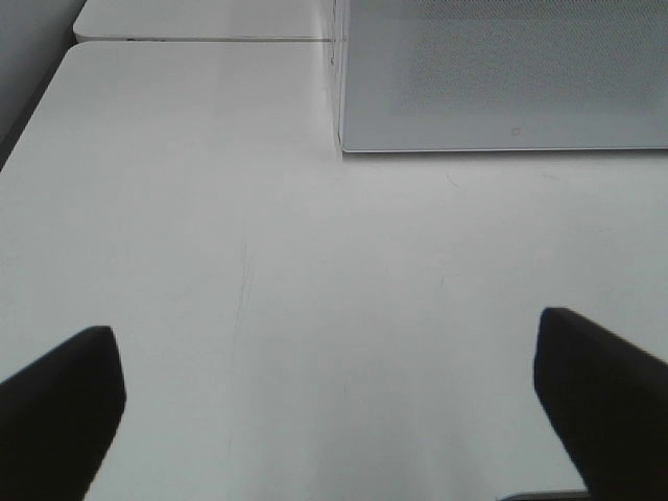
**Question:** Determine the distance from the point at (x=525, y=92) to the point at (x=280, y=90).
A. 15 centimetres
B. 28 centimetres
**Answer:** B. 28 centimetres

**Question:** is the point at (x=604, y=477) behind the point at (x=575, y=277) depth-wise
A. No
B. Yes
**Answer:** A. No

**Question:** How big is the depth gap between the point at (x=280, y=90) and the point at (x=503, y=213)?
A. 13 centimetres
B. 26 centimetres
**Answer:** A. 13 centimetres

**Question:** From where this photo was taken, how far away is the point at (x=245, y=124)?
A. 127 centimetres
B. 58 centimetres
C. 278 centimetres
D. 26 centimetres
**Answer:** B. 58 centimetres

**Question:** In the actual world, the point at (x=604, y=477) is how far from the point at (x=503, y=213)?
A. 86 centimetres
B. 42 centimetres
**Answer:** B. 42 centimetres

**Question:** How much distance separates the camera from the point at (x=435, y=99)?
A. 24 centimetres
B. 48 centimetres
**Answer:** B. 48 centimetres

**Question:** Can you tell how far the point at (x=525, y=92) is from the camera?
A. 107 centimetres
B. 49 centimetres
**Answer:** B. 49 centimetres

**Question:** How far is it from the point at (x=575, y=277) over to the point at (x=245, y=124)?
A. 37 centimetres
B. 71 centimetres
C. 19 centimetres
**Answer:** A. 37 centimetres

